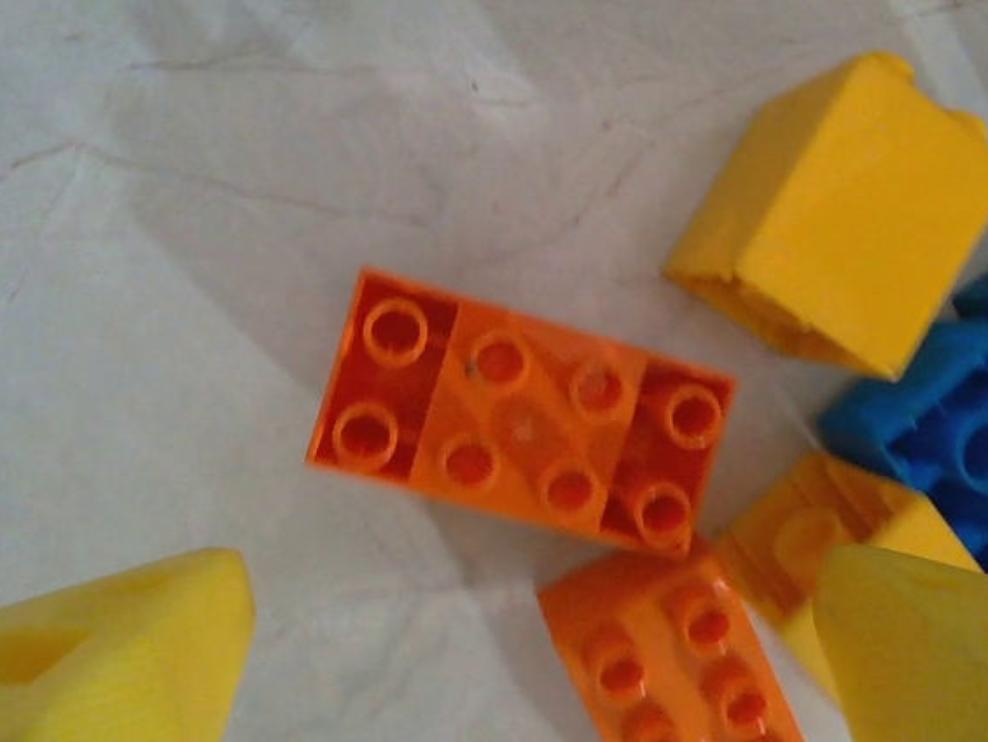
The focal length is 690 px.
**Question:** Is the yellow brick at (x=838, y=226) positioned to the left or right of the gripper in this frame?
**Answer:** Right

**Question:** How much does the wrist need to advance for the fingertips to be even with the yellow brick at (x=838, y=226) (cm)?
**Answer:** 2.9cm

**Question:** wrist cam: the yellow brick at (x=838, y=226) above or below the jaws' center line, how far
I need it in cm.
**Answer:** Up 4.1cm

